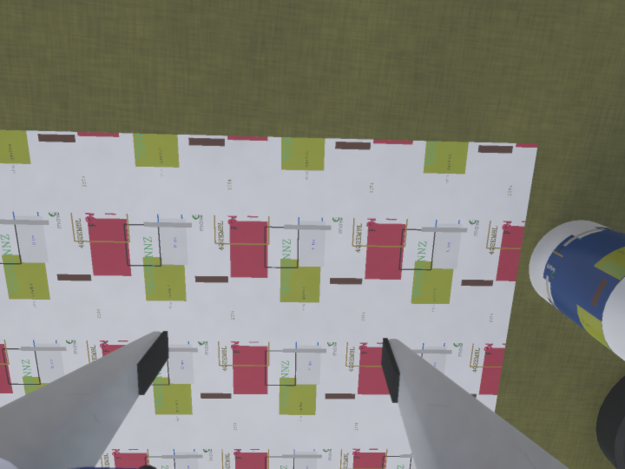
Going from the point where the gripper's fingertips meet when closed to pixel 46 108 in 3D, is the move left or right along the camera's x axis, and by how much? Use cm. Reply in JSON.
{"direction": "left", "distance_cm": 11.6}

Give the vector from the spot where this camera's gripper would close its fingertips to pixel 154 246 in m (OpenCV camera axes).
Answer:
(-0.070, -0.038, 0.065)

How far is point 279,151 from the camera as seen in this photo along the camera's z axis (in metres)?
0.23

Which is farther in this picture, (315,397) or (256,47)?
(315,397)

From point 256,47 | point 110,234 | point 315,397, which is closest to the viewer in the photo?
point 256,47

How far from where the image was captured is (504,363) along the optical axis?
0.27 meters

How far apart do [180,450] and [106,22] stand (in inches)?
9.53

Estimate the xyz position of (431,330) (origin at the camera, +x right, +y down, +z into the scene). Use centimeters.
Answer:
(6.9, 5.6, 25.8)

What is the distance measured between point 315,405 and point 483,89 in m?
0.20

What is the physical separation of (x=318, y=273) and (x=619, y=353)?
0.14 m

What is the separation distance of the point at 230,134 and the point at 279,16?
0.06 m

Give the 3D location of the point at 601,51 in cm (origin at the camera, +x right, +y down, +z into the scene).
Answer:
(14.3, -9.0, 21.9)

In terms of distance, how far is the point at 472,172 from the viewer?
23.3cm

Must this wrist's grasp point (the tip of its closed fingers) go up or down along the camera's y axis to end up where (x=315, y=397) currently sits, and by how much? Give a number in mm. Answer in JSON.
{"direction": "down", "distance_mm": 54}

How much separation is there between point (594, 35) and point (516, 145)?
6.2 cm

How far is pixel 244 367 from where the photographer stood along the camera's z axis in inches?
10.25

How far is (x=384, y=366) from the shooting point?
16.7cm

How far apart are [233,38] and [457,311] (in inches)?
7.39

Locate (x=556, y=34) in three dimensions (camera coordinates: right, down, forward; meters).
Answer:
(0.119, -0.097, 0.217)

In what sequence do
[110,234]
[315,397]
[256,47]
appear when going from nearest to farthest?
[256,47], [110,234], [315,397]

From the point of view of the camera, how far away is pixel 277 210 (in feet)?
0.77

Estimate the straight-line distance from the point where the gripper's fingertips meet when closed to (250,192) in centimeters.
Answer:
9.0

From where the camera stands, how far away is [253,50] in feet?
0.70

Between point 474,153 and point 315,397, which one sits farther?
point 315,397

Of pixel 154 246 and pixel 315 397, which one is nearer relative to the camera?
pixel 154 246

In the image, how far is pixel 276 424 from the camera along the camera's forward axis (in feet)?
0.89

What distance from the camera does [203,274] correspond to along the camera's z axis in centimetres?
24.4
